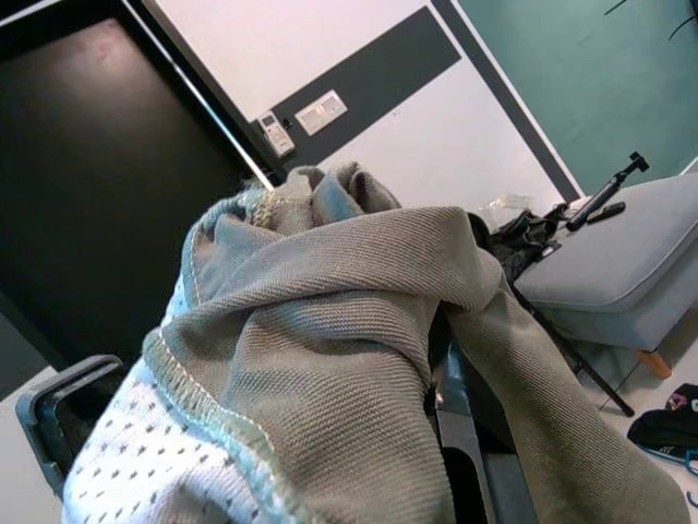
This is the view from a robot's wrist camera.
1. Is the spot at (635, 417) at less than 100 inches from the camera?
(a) Yes
(b) No
a
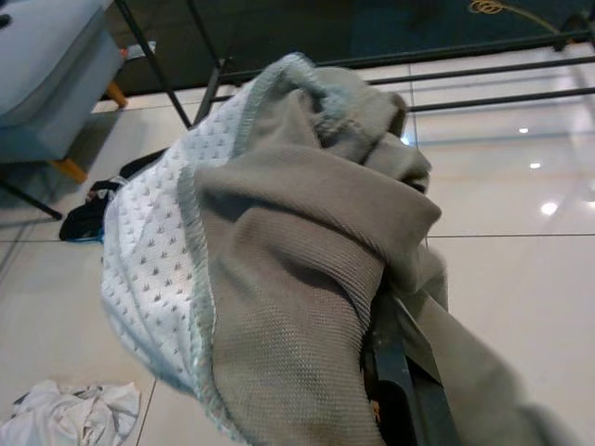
2. Is the spot at (230, 110) at less than 3 inches from the camera?
(a) Yes
(b) No
b
